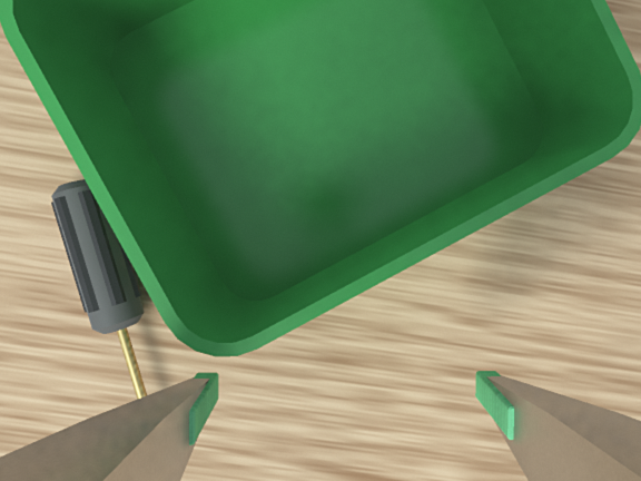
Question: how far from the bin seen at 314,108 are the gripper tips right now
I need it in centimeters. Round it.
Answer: 11 centimeters

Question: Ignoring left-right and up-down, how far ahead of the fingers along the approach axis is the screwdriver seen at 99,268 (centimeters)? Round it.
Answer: 2 centimeters

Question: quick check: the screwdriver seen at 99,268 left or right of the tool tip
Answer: left

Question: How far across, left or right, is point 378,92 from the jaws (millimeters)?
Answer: 14 millimeters right

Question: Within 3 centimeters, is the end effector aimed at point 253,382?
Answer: no

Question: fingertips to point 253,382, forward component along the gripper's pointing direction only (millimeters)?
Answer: 39 millimeters

